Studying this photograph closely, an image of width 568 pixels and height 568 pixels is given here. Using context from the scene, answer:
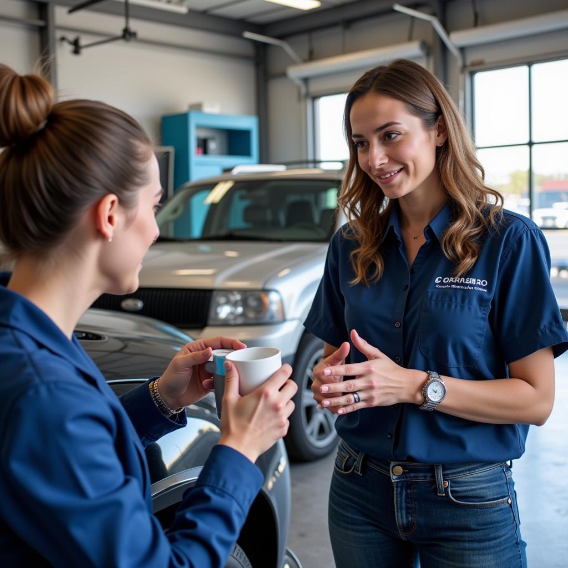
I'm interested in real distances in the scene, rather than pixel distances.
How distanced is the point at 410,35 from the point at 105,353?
10.00m

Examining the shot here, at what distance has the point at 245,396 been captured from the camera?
3.76 feet

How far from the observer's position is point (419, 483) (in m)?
1.61

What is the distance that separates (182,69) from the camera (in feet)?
38.9

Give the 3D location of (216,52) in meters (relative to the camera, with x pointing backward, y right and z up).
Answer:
(-12.22, -1.18, 4.05)

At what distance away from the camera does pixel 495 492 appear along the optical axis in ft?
5.23

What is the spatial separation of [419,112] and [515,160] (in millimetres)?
9260

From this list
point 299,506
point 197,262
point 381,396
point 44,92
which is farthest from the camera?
point 197,262

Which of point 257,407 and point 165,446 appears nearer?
point 257,407

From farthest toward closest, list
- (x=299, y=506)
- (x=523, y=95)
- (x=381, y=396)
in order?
(x=523, y=95) → (x=299, y=506) → (x=381, y=396)

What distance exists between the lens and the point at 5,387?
89cm

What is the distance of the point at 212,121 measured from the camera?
37.4ft

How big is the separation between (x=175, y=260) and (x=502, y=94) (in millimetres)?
7639

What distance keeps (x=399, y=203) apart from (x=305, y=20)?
440 inches

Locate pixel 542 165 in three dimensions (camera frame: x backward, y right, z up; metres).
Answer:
(-10.12, 3.74, 1.72)

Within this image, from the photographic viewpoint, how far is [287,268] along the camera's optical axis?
4.07m

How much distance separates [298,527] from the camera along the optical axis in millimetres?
3402

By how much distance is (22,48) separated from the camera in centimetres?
975

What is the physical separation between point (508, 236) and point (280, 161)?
11.7 metres

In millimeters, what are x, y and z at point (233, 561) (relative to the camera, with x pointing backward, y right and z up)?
(-1786, -128, -708)

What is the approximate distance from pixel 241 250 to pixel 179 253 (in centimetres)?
42

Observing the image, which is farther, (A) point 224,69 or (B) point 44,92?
(A) point 224,69

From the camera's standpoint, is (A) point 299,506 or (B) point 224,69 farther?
(B) point 224,69
